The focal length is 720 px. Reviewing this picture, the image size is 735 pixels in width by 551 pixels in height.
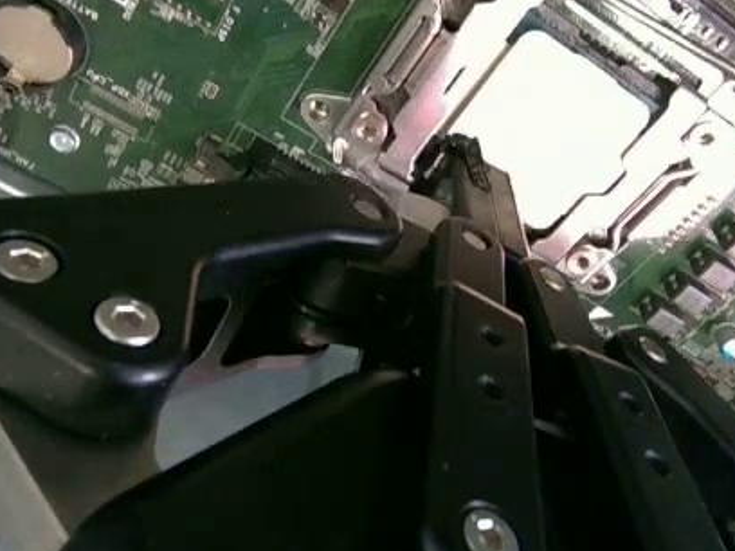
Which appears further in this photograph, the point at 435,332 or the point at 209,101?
the point at 209,101

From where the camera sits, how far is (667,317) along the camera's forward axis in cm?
20.3

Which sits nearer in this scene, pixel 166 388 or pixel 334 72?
pixel 166 388

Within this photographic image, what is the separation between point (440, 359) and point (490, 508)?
0.85 inches

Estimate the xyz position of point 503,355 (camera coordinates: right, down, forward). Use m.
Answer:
(0.018, 0.010, 0.092)

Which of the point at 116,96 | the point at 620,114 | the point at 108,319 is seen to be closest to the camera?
the point at 108,319

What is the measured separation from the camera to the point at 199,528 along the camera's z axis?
0.064 meters

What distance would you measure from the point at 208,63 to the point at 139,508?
0.137 meters

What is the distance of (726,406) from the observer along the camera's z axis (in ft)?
0.366

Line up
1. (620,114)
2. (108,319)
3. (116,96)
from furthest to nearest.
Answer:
(116,96)
(620,114)
(108,319)

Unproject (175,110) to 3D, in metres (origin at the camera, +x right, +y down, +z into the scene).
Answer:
(-0.050, -0.043, 0.187)

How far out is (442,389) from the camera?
0.081m

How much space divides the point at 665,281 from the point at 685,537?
143 mm

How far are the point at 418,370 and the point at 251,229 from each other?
0.097ft

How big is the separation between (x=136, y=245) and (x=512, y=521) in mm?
52

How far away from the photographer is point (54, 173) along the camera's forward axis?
0.203 m

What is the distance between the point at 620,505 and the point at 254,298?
6.0 cm

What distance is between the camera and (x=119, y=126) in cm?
19.2

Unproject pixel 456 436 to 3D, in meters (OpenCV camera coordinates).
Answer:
(0.009, 0.017, 0.075)

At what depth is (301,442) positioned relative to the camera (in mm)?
77

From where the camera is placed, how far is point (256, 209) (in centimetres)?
10.3

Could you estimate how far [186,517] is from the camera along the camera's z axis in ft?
0.211

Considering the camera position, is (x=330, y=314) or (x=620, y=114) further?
(x=620, y=114)
